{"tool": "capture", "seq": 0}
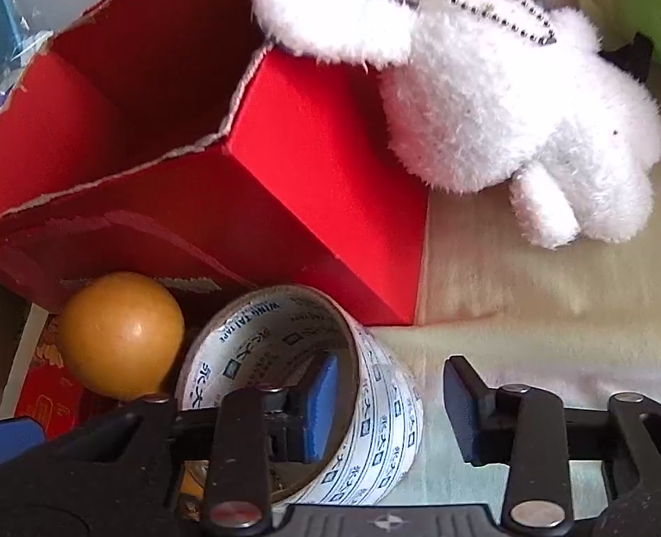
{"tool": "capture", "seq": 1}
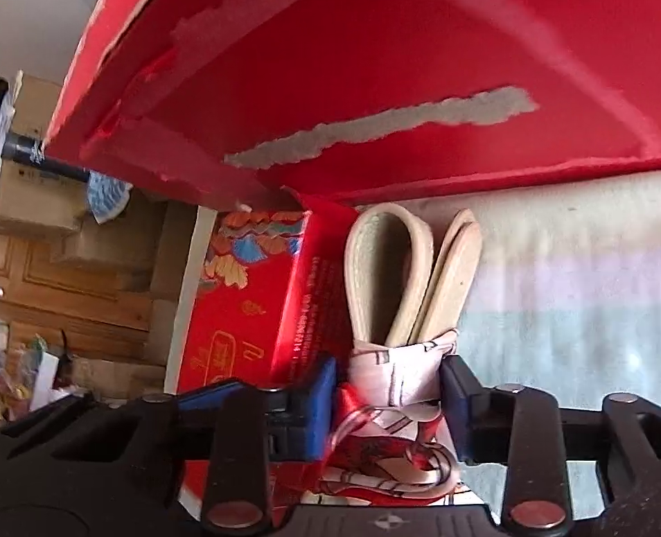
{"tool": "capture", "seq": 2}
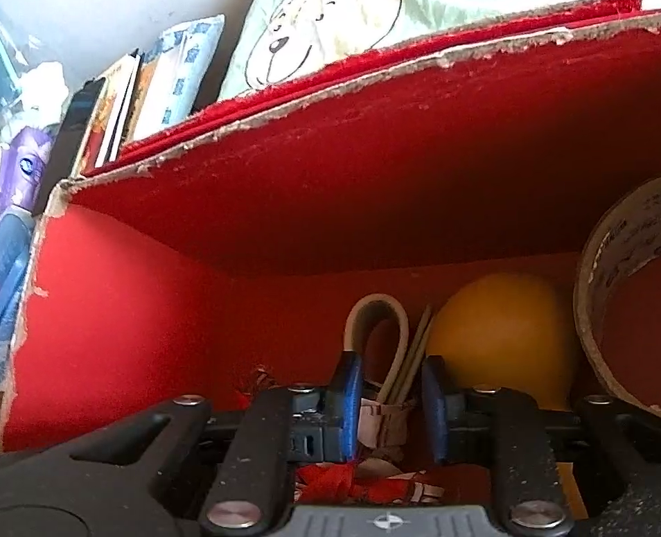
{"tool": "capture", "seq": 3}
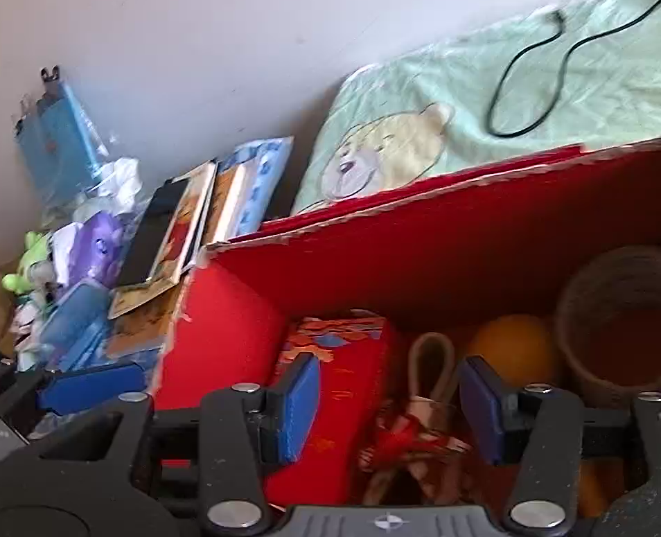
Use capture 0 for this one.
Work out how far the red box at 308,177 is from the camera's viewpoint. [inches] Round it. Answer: 6 inches
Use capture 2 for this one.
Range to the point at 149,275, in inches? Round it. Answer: 10 inches
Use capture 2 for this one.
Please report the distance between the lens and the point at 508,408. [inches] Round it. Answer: 3 inches
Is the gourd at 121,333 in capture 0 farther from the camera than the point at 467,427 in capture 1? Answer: Yes
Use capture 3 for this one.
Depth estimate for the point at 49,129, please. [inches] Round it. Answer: 32 inches
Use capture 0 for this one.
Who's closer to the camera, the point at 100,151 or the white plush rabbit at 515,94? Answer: The white plush rabbit at 515,94
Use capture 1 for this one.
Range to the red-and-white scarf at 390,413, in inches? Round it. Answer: 5 inches
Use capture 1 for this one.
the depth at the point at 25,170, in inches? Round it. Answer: 42 inches
